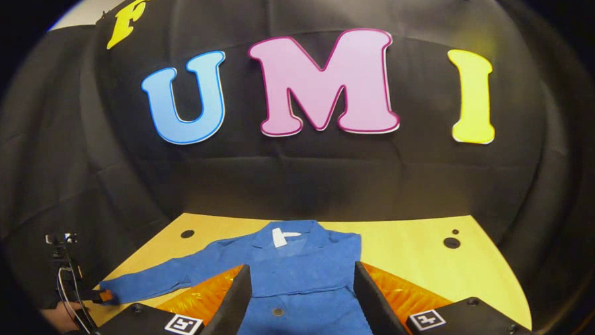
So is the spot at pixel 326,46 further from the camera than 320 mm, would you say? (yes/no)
Yes.
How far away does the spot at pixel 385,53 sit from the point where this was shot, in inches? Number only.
16.4
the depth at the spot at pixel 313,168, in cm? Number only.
59.7
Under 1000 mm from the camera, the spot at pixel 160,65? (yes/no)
Yes.
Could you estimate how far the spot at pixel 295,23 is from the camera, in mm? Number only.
433
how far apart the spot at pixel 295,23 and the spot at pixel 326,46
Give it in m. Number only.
0.115
